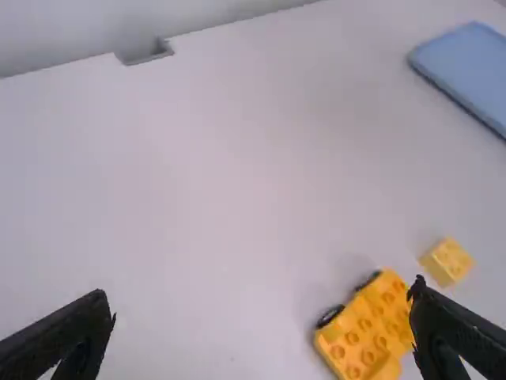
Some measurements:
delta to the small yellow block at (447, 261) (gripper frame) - 17.3 centimetres right, 11.0 centimetres down, 15.7 centimetres forward.
